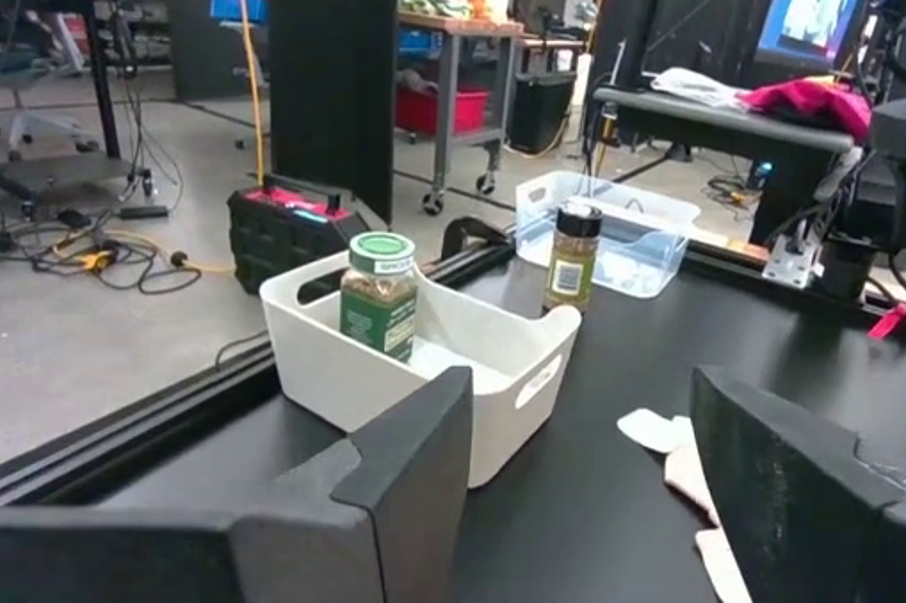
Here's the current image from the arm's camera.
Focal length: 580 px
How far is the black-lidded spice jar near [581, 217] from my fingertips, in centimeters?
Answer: Around 43.8 centimeters, I'd say.
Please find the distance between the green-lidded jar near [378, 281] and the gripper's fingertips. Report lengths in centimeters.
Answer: I estimate 30.8 centimeters.
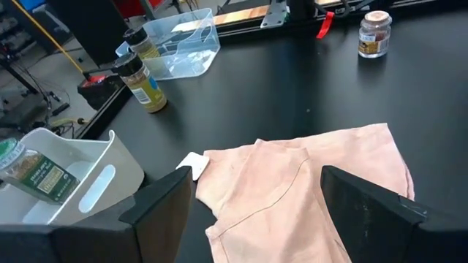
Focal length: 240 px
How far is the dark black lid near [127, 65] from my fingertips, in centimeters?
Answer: Around 35.2 centimeters, I'd say.
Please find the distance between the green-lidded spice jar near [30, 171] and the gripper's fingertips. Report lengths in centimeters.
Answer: I estimate 34.1 centimeters.
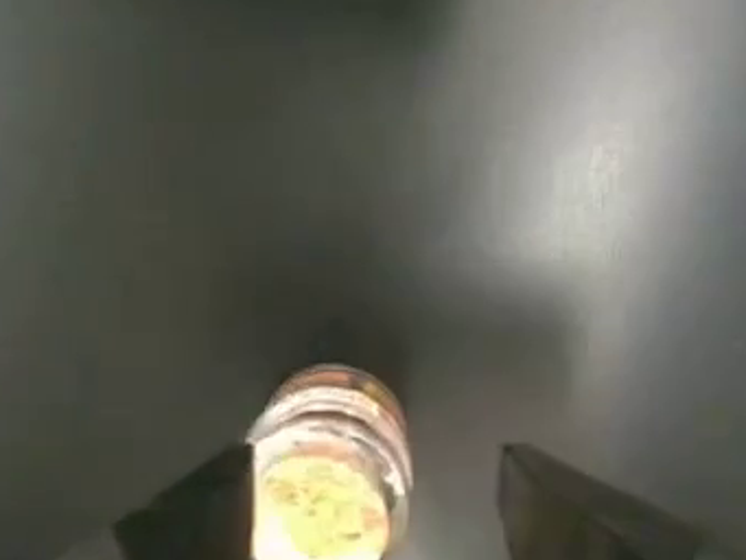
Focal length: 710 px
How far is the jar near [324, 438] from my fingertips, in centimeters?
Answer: Around 4.0 centimeters, I'd say.
